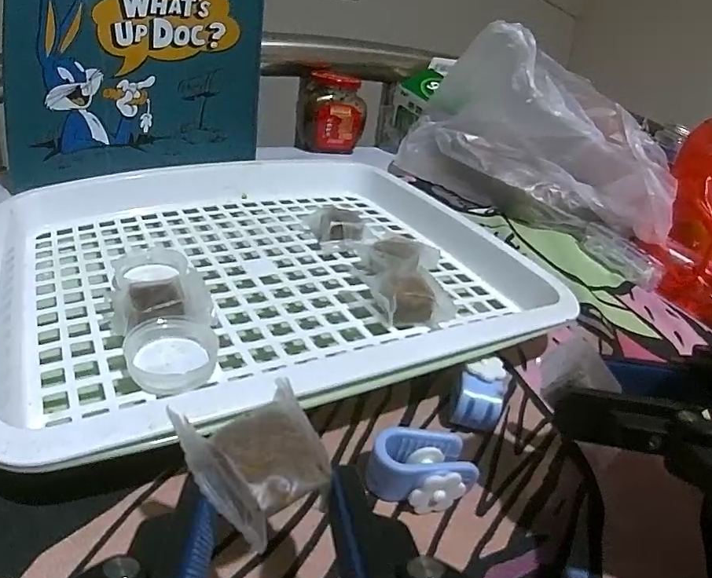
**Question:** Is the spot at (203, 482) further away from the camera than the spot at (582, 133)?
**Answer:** Nope.

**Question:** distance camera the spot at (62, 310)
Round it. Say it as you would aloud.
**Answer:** Twenty-two centimetres.

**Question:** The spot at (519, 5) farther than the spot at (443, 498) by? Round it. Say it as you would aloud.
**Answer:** One hundred ninety-five centimetres.

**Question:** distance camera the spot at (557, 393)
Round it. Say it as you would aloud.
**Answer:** Sixteen centimetres.

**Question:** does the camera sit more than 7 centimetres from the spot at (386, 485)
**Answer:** Yep.

